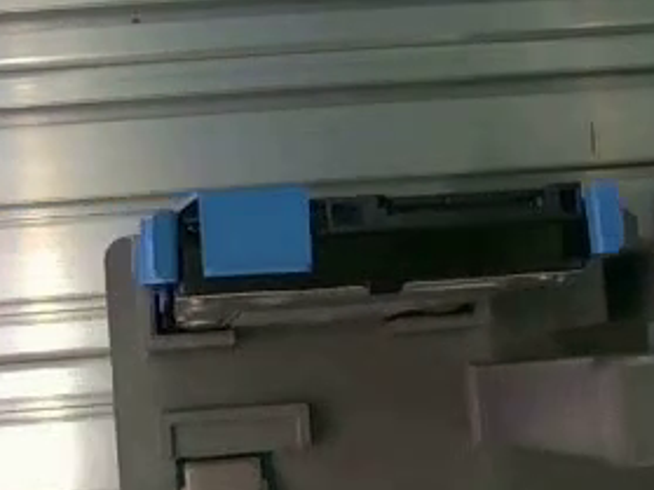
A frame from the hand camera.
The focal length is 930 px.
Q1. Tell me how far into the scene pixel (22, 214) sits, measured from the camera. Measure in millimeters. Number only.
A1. 372

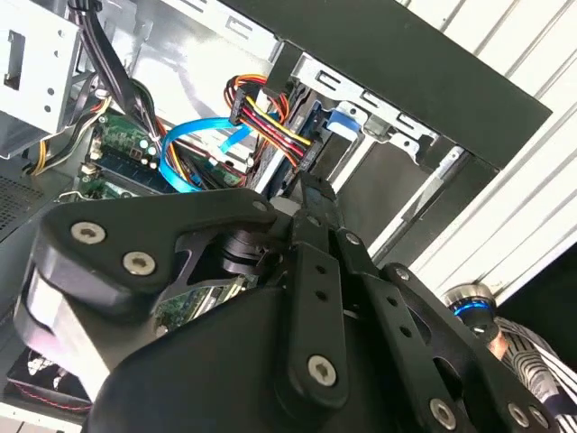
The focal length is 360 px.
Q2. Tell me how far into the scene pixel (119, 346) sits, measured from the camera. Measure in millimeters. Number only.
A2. 64

